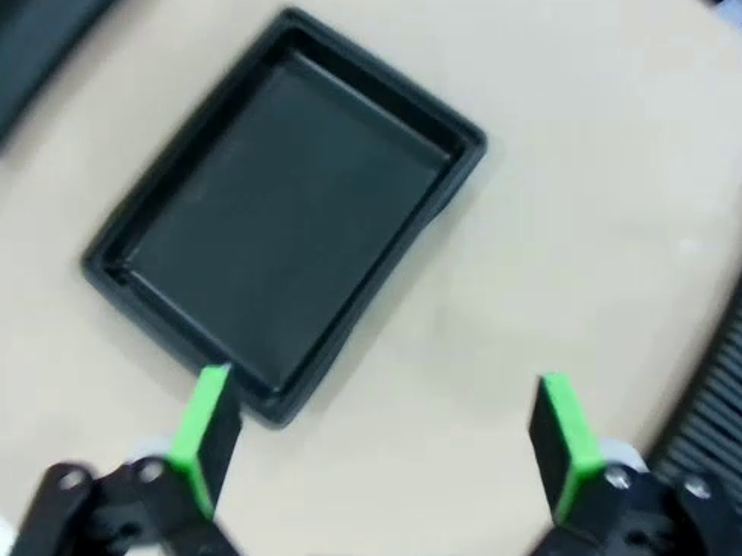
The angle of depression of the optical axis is 86°.
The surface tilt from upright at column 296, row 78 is 89°.
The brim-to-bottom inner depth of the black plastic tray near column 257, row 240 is 28 mm.
